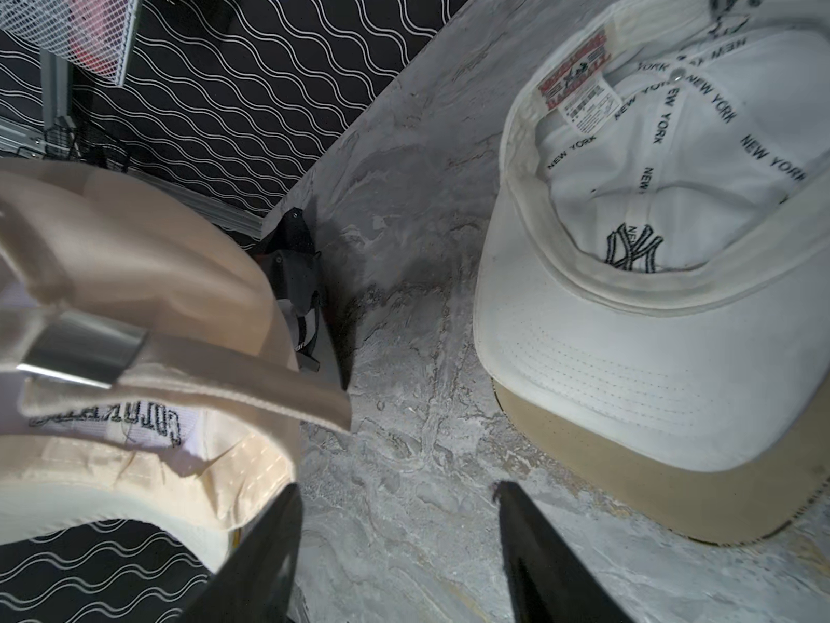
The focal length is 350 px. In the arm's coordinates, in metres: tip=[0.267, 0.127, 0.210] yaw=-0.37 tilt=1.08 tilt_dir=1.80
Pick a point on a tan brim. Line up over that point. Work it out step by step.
Tan brim: pixel (731, 507)
Where the gripper would land: (633, 470)
Offset right in the image ≈ 0.044 m
Offset up in the image ≈ -0.014 m
Image right, in the arm's axes = (cos(yaw), sin(yaw)) = (cos(-0.37), sin(-0.37)) = (0.932, -0.362)
Image up, in the arm's axes = (-sin(yaw), cos(yaw)) = (0.362, 0.932)
Move = offset right * image right + offset up * image up = 0.044 * (0.932, -0.362) + (-0.014) * (0.362, 0.932) = (0.036, -0.029) m
Target = tip + move = (0.267, 0.127) + (0.036, -0.029) = (0.303, 0.098) m
Length of the move = sqrt(0.036^2 + (-0.029)^2) = 0.046 m
Lined up before the move (within 0.02 m)? 0.046 >= 0.02, so no
